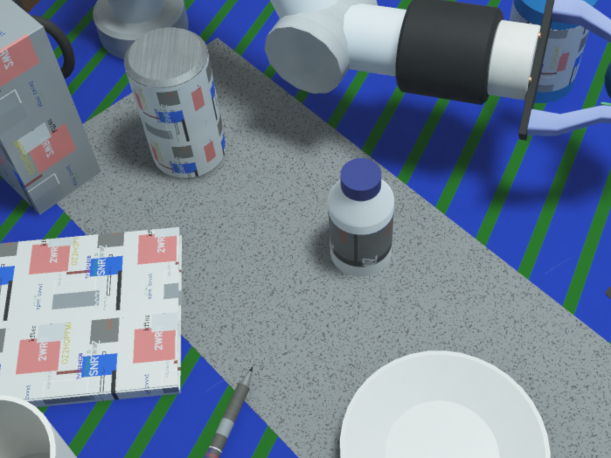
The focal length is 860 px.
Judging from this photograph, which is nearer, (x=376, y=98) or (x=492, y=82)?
(x=492, y=82)

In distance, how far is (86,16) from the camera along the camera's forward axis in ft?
2.90

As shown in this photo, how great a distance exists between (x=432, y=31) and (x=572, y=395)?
28.7 centimetres

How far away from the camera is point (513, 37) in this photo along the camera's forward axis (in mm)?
627

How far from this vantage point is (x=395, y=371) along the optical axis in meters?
0.62

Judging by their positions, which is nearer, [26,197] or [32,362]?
[32,362]

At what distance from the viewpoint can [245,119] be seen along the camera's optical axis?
79.4 cm

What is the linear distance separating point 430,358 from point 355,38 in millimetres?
250

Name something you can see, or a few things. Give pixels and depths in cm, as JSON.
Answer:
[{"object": "can", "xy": [177, 101], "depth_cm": 67.3}, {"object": "box", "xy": [24, 104], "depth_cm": 65.7}, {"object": "bottle", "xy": [360, 218], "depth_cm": 63.1}]

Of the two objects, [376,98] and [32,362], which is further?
[376,98]

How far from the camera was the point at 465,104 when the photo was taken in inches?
31.14

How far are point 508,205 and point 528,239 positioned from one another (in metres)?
0.04

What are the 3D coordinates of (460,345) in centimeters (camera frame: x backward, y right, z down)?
(-65.3, 11.8, 8.9)

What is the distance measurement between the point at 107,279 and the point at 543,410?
0.35 metres

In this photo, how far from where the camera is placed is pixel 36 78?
0.65 m

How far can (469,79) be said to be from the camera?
633mm

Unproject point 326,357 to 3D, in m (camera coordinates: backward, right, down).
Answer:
(-0.653, 0.016, 0.098)

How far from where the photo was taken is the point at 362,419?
607 millimetres
